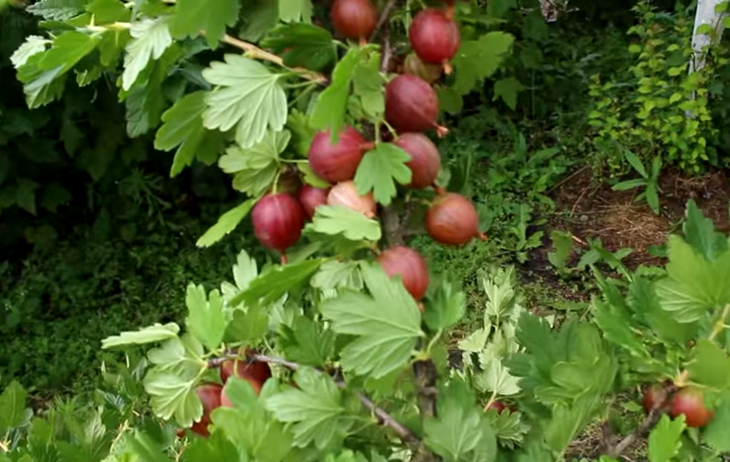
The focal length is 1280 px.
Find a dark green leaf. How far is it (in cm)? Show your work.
Pixel: (375, 324)
Edges: (366, 264), (382, 375)
Apparent size = sqrt((382 - 366)^2 + (375 - 264)^2) = 112 px
Real size: about 4.0 cm
Distance = focal length * real size / apparent size = 1280 * 4.0 / 112 = 45.7 cm
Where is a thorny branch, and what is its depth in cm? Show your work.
Pixel: (341, 384)
Edges: (211, 359), (420, 442)
Apparent size = sqrt((420 - 211)^2 + (442 - 359)^2) = 225 px
Real size: about 9.0 cm
Distance = focal length * real size / apparent size = 1280 * 9.0 / 225 = 51.2 cm
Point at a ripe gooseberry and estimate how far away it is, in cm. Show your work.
Pixel: (277, 221)
Edges: (276, 192), (284, 261)
Apparent size = sqrt((284 - 276)^2 + (261 - 192)^2) = 69 px
Real size: about 2.6 cm
Distance = focal length * real size / apparent size = 1280 * 2.6 / 69 = 48.2 cm
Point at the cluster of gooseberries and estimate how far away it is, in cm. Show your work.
Pixel: (217, 392)
Edges: (177, 434), (261, 362)
Apparent size = sqrt((261 - 177)^2 + (434 - 362)^2) = 111 px
Real size: about 4.5 cm
Distance = focal length * real size / apparent size = 1280 * 4.5 / 111 = 51.9 cm
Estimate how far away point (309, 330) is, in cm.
50.6
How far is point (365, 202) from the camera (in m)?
0.462
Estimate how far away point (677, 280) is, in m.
0.490
